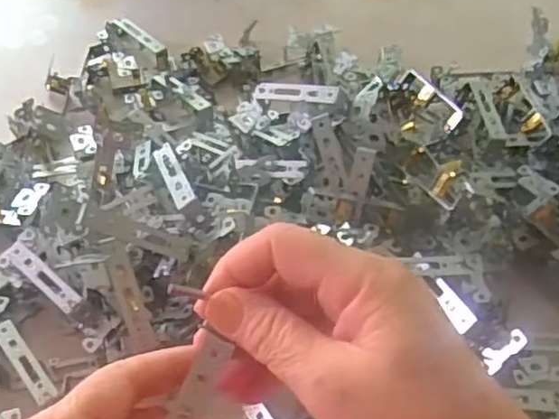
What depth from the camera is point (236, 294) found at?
0.27 meters

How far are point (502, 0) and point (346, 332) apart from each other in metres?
0.58

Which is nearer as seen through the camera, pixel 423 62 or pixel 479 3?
pixel 423 62

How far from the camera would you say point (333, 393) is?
234 mm

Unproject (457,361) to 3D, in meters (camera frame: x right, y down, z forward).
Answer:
(0.064, 0.055, 0.236)

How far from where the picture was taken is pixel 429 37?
0.68 meters

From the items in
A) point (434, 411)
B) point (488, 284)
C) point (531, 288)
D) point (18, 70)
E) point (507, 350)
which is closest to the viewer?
point (434, 411)

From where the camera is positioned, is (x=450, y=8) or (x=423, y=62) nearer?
(x=423, y=62)

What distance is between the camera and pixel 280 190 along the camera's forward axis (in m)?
0.46

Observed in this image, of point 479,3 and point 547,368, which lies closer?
point 547,368

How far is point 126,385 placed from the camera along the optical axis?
272mm

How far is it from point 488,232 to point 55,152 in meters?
0.34

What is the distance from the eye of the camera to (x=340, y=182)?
1.532 feet

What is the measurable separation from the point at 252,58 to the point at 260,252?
386mm

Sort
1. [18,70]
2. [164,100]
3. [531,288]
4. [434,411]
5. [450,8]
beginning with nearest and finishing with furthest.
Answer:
[434,411], [531,288], [164,100], [18,70], [450,8]

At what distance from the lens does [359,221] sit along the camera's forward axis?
461 millimetres

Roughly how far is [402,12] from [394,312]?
0.54 meters

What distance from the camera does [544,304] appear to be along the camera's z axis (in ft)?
1.60

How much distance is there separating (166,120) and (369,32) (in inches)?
9.73

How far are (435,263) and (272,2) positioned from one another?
1.281ft

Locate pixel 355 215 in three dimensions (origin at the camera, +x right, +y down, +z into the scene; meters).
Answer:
(0.053, 0.004, 0.461)

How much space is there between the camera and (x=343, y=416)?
0.765 ft

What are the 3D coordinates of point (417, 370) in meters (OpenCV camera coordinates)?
(0.049, 0.057, 0.231)
